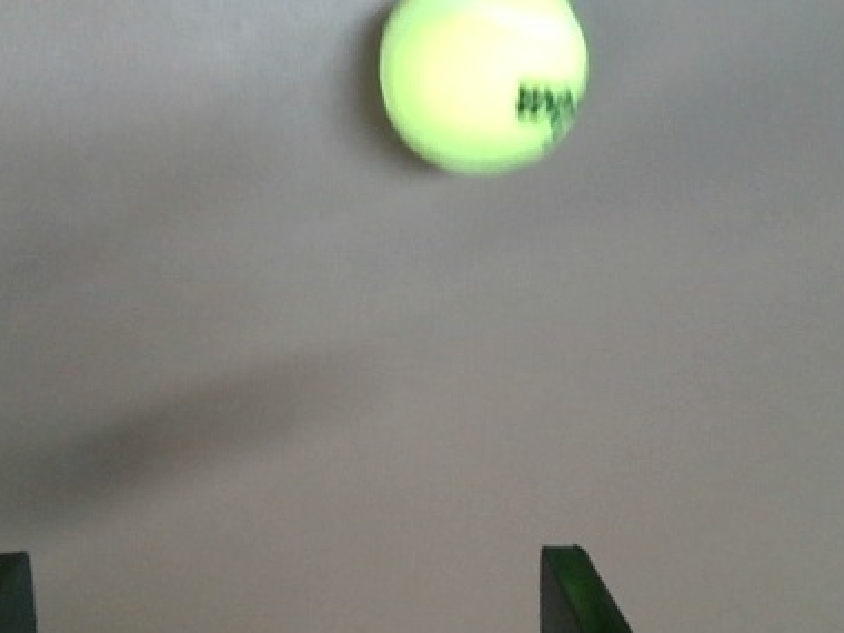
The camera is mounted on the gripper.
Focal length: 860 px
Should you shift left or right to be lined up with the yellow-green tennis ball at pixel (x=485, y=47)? right
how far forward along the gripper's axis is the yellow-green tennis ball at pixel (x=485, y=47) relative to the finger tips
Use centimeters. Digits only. 10.5
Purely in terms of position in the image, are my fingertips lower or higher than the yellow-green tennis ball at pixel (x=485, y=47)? lower
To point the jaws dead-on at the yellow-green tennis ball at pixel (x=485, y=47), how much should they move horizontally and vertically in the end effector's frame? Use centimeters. 5.4 right, then 10.9 up
